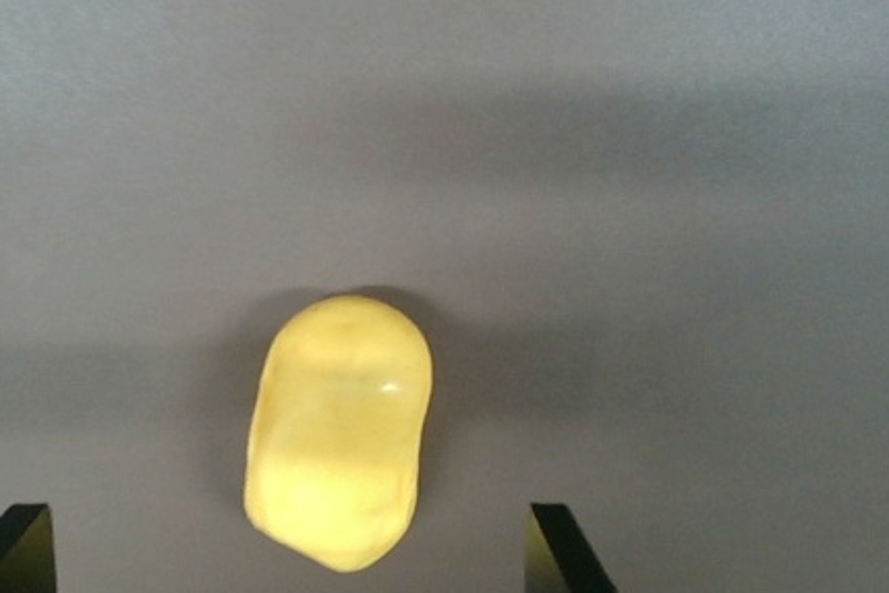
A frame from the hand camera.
the potato from fingertips, gripper axes	1 cm to the right, 0 cm up, 8 cm forward
